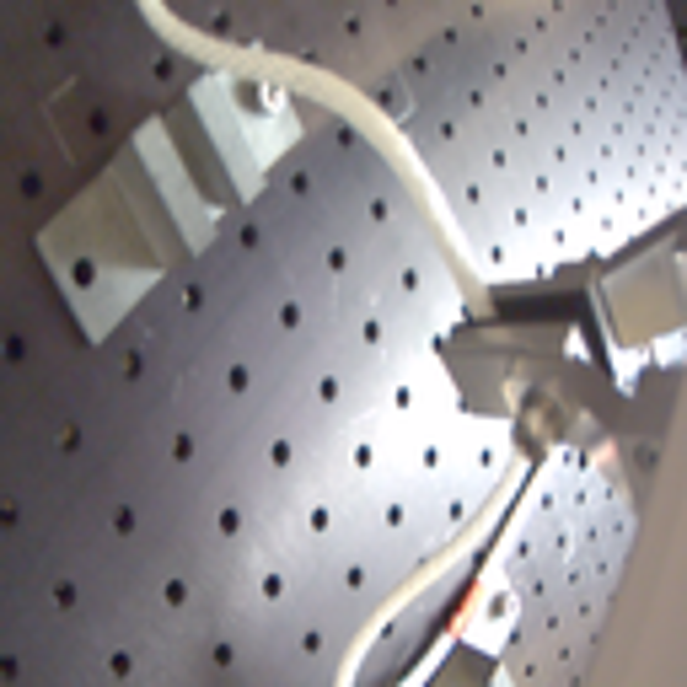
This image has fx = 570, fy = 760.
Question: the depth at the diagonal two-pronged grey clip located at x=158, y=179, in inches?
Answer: 5.3 in

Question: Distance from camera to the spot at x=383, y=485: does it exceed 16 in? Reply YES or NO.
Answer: NO

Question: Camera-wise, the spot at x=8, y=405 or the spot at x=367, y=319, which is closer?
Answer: The spot at x=8, y=405

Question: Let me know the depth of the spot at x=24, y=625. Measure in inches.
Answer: 5.4 in

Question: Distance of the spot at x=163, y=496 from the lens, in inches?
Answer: 6.4 in

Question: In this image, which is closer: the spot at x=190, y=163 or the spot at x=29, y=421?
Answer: The spot at x=29, y=421

